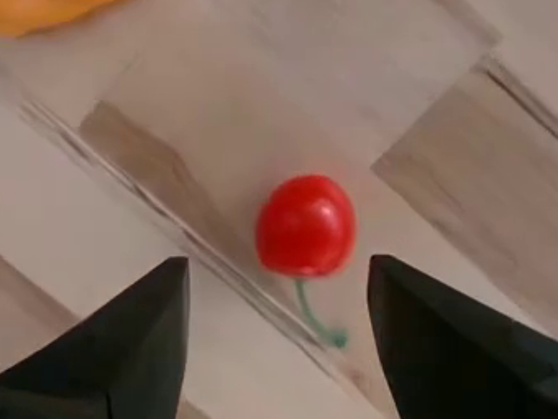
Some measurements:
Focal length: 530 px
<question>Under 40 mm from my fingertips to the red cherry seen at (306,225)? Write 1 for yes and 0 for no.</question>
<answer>1</answer>
